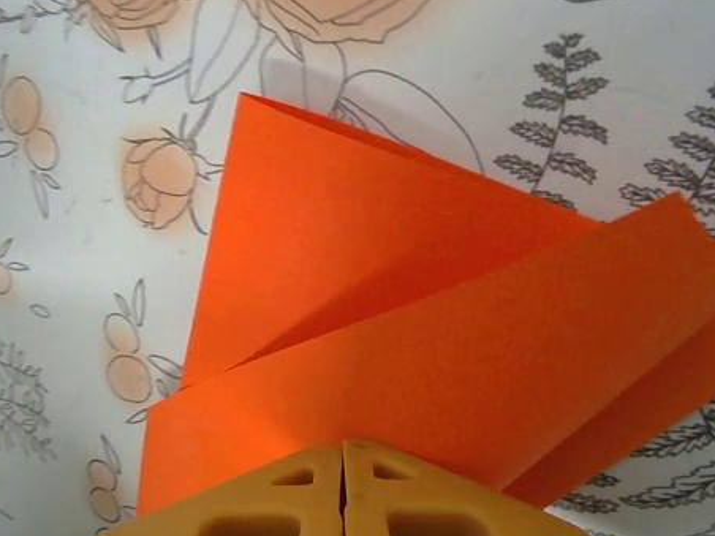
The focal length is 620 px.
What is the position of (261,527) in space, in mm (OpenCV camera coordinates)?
(-11, 30, 73)

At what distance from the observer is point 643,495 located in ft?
0.293

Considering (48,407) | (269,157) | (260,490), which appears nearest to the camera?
(260,490)

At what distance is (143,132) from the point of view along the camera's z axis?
113mm

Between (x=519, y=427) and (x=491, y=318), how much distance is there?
14 mm

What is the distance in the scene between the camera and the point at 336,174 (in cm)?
9.4

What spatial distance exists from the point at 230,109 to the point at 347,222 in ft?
0.095

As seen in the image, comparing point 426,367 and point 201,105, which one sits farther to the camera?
point 201,105

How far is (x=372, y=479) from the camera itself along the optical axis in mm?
79

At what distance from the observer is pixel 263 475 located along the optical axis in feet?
0.263

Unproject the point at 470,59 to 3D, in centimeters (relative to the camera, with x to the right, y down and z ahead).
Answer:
(1.5, -2.9, 8.4)

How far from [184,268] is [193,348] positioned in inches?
0.60

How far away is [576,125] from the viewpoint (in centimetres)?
8.1

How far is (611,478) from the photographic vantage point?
0.297ft

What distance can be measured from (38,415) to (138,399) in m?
0.036

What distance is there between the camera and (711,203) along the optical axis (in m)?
0.076

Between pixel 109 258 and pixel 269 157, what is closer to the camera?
pixel 269 157
